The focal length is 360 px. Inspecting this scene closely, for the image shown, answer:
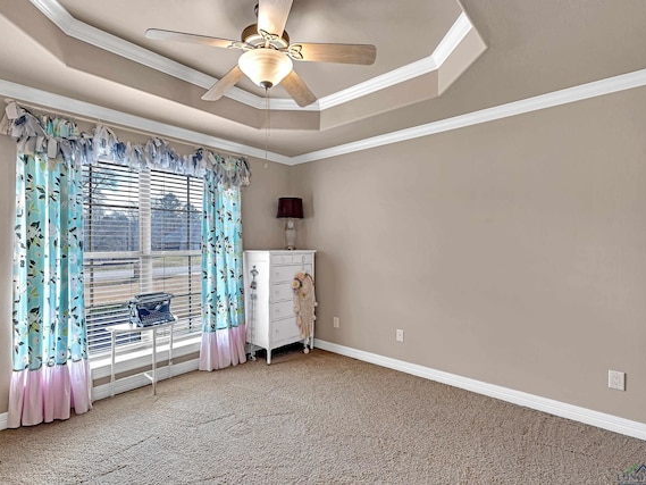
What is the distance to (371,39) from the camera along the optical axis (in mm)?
2375

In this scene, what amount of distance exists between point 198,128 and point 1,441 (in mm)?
2782

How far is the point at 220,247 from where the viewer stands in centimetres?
363

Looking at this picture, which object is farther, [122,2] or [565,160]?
[565,160]

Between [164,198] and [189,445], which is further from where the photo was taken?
[164,198]

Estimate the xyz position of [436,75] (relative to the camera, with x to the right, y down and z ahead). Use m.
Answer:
(0.85, -1.25, 2.73)

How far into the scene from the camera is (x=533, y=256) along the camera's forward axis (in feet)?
9.42

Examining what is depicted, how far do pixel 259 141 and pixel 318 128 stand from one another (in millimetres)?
700

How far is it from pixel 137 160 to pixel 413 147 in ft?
8.38

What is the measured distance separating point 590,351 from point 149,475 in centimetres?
300

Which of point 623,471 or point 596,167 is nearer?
point 623,471

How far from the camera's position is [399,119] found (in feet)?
10.6

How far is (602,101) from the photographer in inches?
101

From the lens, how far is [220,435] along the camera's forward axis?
2.37 metres

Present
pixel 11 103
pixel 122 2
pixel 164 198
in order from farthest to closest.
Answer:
pixel 164 198 → pixel 11 103 → pixel 122 2

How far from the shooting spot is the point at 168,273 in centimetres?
340

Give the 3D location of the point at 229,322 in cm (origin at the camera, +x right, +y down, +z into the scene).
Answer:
(-97, 83, 368)

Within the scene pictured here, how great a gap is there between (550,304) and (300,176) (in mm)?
2943

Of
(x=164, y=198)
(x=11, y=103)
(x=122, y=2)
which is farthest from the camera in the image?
(x=164, y=198)

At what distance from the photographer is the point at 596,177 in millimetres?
2612

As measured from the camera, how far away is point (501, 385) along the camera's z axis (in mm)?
3012

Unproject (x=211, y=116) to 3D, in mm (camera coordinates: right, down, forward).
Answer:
(-964, -1087, 3043)

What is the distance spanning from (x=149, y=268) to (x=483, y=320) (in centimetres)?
302
